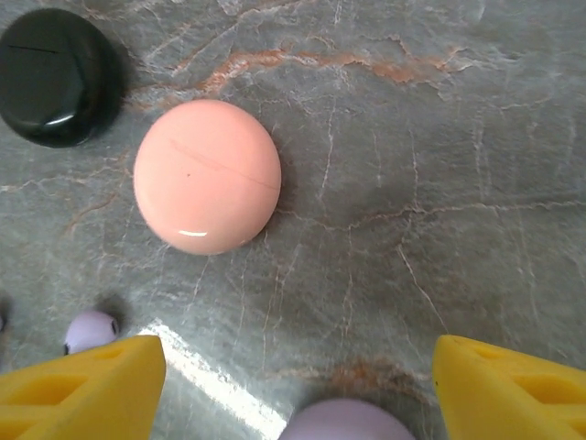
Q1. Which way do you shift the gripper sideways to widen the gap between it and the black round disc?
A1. right

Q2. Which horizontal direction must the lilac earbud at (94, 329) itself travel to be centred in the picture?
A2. right

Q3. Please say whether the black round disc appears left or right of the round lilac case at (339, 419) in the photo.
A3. left

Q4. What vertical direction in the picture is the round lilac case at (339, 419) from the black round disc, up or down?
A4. down

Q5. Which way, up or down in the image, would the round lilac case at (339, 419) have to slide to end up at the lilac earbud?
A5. up

